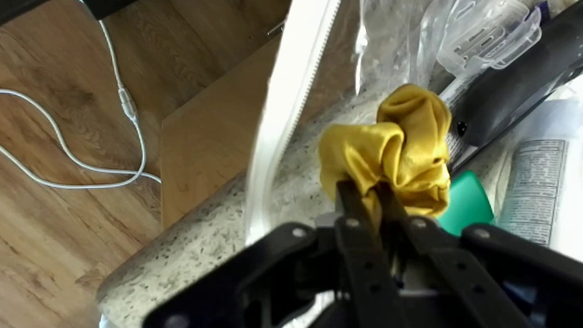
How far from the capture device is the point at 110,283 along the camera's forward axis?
9.95 inches

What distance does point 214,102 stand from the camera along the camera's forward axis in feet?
2.356

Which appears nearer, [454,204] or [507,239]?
[507,239]

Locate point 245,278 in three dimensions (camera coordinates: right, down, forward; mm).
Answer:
(-12, 30, 99)

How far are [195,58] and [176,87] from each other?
0.302ft

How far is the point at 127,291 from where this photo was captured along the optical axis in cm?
24.1

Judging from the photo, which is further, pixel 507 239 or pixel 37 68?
pixel 37 68

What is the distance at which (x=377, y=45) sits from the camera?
180 mm

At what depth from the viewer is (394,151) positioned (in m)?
0.149

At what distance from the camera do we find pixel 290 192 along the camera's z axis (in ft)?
0.714

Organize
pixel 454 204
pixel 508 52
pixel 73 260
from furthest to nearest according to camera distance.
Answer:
pixel 73 260, pixel 454 204, pixel 508 52

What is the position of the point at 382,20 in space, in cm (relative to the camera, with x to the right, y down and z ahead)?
(4.3, -6.7, 17.8)

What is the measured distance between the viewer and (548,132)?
25.7 cm

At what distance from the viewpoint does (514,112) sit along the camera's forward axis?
23.1cm

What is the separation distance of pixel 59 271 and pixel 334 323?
45.47 inches

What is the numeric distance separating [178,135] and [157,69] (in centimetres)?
41.3

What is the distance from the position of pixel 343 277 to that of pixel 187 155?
1.434ft

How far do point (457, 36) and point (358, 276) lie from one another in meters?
0.222

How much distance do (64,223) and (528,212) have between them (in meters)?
1.058

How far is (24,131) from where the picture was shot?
2.962ft

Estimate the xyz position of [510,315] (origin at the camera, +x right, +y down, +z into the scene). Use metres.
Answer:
(0.045, 0.031, 0.077)

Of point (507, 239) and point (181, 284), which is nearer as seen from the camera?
point (507, 239)

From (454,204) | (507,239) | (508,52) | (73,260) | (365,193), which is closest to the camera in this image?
(507,239)
